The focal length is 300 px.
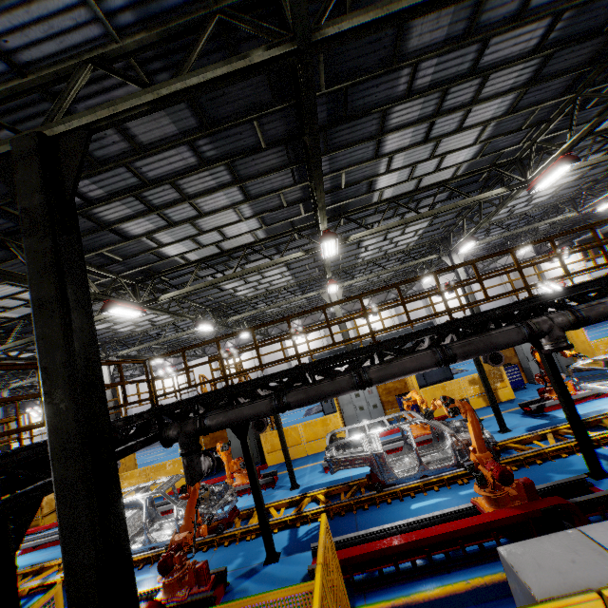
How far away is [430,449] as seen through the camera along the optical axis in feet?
32.1

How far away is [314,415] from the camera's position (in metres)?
24.4

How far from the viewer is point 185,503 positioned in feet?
29.6

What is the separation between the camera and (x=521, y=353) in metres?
15.6

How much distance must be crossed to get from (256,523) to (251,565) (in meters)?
1.41

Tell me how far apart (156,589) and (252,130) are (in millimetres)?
10465

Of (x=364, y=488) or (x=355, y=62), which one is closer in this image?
(x=355, y=62)

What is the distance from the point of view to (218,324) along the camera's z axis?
19188 millimetres

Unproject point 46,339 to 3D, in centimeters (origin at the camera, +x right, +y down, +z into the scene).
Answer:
(-291, 40, 343)

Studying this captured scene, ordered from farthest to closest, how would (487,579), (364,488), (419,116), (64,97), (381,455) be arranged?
(364,488)
(381,455)
(419,116)
(487,579)
(64,97)

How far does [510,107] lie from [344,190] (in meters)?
4.87

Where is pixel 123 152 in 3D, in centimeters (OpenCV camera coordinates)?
(-359, -302, 606)

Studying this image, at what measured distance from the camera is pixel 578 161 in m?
9.17

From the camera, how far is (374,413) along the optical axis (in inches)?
619

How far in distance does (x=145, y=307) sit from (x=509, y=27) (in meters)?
13.2

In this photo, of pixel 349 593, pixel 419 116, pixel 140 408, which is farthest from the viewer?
pixel 140 408

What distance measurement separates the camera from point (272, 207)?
9695 millimetres

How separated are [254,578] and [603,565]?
23.1 ft

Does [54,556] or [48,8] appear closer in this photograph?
[48,8]

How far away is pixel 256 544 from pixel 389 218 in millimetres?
12426

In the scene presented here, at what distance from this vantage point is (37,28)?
386cm

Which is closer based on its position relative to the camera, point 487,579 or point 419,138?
point 487,579

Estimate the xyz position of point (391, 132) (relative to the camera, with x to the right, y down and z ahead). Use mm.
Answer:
(2224, -4341, 7695)
